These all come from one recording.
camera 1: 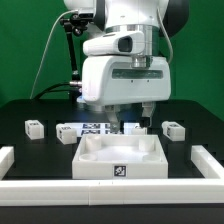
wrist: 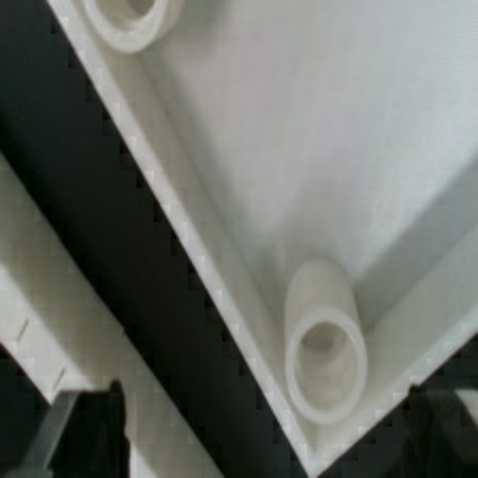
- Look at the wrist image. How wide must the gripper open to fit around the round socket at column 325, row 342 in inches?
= 1.2
